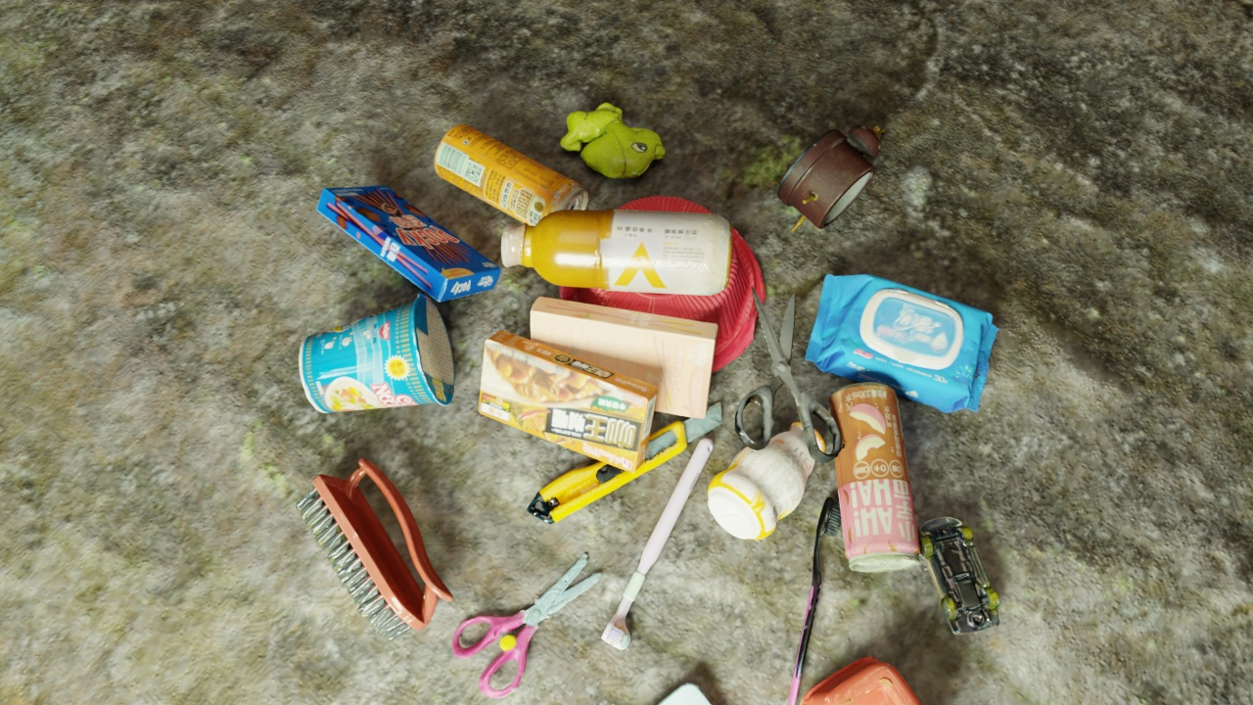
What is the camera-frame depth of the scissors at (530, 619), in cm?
72.4
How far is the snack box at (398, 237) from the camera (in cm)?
82.9
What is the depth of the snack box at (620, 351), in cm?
76.9
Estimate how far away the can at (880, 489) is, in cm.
73.4
